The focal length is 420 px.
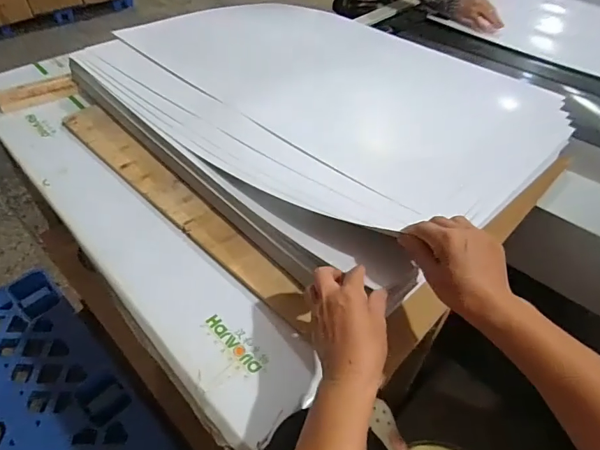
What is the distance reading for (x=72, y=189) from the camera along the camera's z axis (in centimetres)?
68.6

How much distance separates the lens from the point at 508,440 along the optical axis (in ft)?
3.433

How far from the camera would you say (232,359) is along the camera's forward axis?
0.496m

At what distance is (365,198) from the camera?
595mm

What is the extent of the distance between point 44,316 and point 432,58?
1.338 m

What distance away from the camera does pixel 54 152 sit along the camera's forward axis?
75.5 cm

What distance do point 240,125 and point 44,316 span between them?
1010 mm

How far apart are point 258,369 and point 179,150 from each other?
15.54 inches

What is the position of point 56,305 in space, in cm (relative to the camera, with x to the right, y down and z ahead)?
(-79.0, 26.2, 135.3)

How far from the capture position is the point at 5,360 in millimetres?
1219

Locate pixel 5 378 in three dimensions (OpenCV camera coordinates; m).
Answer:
(-0.839, 0.438, 1.188)

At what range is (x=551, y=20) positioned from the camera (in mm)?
2136

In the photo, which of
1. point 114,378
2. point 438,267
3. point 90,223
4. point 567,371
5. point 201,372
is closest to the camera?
point 567,371

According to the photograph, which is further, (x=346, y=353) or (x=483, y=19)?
(x=483, y=19)

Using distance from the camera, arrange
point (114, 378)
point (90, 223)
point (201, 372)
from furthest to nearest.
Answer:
point (114, 378)
point (90, 223)
point (201, 372)

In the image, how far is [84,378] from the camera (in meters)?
1.170

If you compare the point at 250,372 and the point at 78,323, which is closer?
the point at 250,372

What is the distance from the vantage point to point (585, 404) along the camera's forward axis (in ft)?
1.014

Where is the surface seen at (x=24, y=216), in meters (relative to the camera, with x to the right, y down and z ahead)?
(-1.151, -0.033, 1.740)

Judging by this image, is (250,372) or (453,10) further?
(453,10)

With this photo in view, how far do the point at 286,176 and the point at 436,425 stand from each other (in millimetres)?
906

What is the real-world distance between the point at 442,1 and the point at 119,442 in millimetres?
1503

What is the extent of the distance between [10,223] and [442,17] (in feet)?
5.881
